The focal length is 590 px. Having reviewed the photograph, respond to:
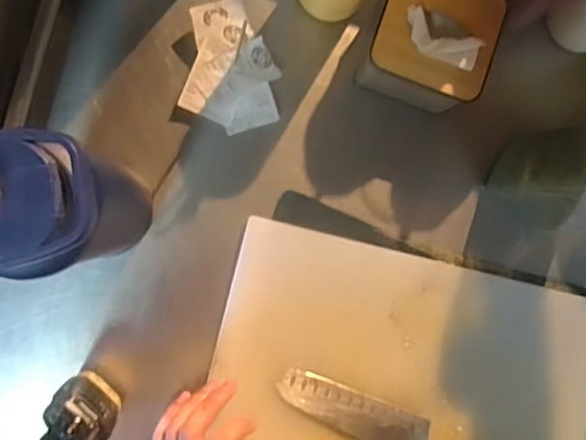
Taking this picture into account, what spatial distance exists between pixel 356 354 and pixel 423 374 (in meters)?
0.07

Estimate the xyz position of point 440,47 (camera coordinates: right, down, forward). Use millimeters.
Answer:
(132, -155, 516)

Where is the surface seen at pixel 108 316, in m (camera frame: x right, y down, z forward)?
(-0.175, 0.090, 0.571)

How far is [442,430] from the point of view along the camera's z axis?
599mm

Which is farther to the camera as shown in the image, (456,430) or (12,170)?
(456,430)

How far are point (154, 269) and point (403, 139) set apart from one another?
291 millimetres

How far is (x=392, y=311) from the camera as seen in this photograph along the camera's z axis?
0.59 meters

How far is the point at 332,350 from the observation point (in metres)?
0.59

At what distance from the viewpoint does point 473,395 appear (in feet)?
2.00

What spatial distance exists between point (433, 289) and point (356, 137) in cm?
17.5

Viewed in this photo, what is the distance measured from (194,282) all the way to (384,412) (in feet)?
0.74

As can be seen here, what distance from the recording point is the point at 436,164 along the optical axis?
63.3cm

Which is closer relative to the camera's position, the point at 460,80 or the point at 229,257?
the point at 460,80

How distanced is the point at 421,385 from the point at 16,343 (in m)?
0.39

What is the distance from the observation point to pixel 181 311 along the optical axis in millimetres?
584

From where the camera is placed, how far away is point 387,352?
1.961 feet

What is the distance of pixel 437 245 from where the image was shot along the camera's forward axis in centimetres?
60.5

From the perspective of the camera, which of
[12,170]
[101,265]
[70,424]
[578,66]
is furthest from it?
[578,66]

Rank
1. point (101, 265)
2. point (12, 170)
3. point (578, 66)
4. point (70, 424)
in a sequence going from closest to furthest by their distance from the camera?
1. point (12, 170)
2. point (70, 424)
3. point (101, 265)
4. point (578, 66)

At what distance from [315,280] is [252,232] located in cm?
7.9

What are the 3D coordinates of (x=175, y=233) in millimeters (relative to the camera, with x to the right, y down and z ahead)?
(-115, 12, 582)

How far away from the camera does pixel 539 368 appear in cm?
60.8

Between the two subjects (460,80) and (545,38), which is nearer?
(460,80)
